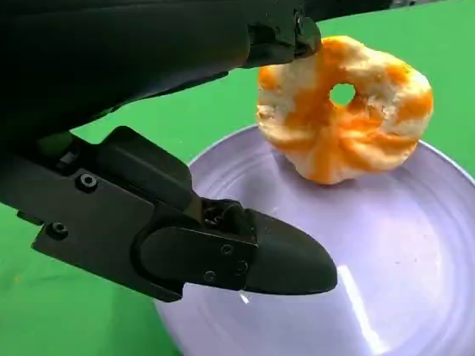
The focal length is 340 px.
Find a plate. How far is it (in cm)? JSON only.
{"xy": [421, 290], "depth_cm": 17.6}
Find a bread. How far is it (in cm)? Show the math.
Pixel: (345, 111)
Edges: (259, 128), (430, 85)
Size in pixels = √((430 - 259)² + (128 - 85)²) = 176 px
True size ≈ 9.6 cm
Depth = focal length · true size / size in pixels = 340 · 9.6 / 176 = 18.5 cm
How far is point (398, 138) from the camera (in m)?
0.180
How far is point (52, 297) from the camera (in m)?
0.197
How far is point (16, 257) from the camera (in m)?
0.221
